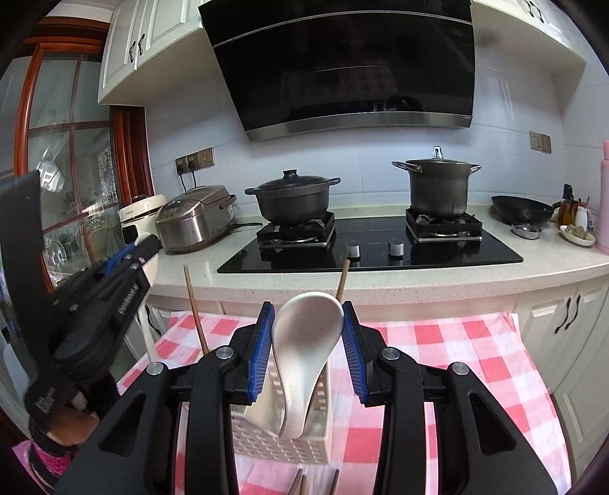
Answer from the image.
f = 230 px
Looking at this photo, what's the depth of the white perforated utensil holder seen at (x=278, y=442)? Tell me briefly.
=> That's 17.5 cm.
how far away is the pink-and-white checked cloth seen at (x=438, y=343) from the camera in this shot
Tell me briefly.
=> I'd estimate 37.1 cm.
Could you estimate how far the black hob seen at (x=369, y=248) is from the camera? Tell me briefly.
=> Looks like 59.9 cm.
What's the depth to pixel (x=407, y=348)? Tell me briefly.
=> I'd say 38.0 cm.
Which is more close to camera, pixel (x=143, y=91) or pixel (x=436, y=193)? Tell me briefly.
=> Pixel (x=436, y=193) is in front.
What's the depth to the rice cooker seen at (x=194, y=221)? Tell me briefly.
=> The camera is 76.1 cm from the rice cooker seen at (x=194, y=221).
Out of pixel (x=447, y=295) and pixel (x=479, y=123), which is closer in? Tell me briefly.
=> Pixel (x=447, y=295) is closest.
